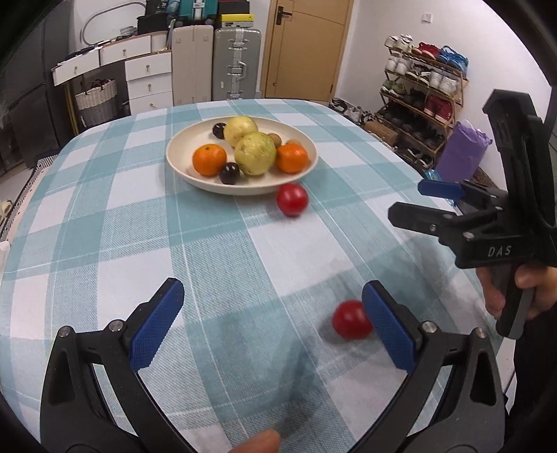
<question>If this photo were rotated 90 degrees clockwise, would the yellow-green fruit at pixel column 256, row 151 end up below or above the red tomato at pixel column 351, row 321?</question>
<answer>above</answer>
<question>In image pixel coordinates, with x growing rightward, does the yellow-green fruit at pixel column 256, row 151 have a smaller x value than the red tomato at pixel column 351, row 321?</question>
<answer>yes</answer>
